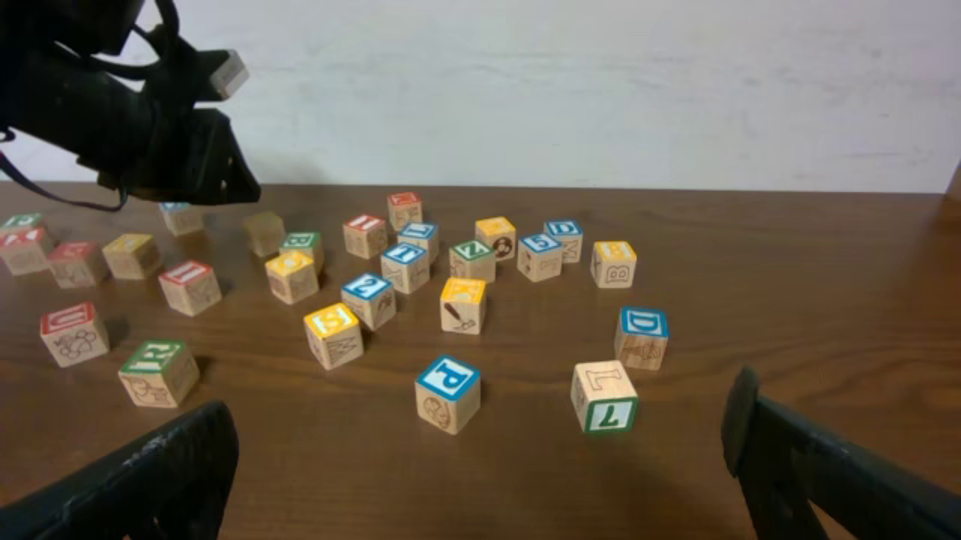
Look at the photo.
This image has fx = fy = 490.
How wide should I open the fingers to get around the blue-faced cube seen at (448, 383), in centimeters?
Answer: 4.1 centimeters
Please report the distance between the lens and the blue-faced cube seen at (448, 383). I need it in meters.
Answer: 0.288 meters
